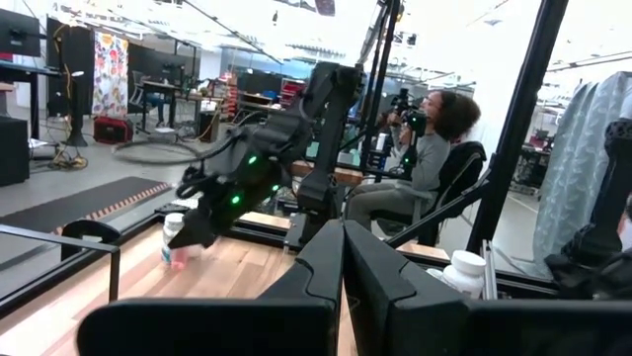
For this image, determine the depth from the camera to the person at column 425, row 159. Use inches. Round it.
Around 68 in
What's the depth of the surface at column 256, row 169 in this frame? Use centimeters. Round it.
Around 48 cm
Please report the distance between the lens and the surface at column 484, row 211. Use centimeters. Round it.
Around 68 cm
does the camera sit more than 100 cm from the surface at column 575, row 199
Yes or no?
Yes
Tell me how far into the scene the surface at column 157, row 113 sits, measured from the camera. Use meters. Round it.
Around 5.16 m
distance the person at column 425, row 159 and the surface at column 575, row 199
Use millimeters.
Around 1432 mm
